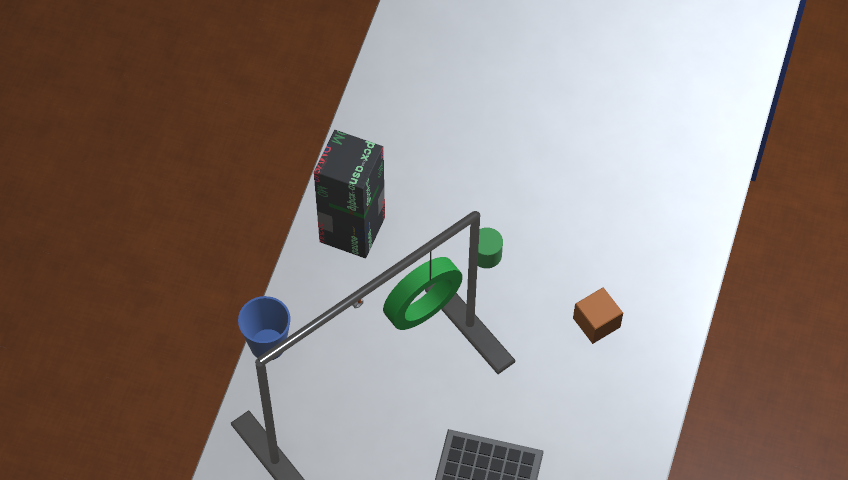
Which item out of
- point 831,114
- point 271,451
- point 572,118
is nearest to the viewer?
point 271,451

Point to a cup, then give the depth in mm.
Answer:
(264, 324), 2861 mm

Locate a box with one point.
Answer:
(350, 193)

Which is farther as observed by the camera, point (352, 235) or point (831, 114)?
point (831, 114)

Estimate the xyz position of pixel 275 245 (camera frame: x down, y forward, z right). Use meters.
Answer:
(0.010, 3.844, -0.271)

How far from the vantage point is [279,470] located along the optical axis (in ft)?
9.070

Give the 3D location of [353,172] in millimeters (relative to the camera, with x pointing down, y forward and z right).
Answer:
(-89, 2768, -93)

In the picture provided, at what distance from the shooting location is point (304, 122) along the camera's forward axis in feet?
13.024

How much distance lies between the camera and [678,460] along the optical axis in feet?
11.962

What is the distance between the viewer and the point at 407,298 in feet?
8.728

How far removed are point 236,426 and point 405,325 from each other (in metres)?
0.273

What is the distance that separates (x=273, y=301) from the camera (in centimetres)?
281.5

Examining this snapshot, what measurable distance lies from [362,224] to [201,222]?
107.4 cm

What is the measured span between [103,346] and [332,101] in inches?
25.57

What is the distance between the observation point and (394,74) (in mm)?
3073

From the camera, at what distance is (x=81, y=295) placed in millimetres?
3794

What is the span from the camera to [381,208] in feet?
9.557

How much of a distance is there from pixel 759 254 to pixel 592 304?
1.069 metres

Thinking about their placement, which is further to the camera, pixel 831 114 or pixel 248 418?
pixel 831 114
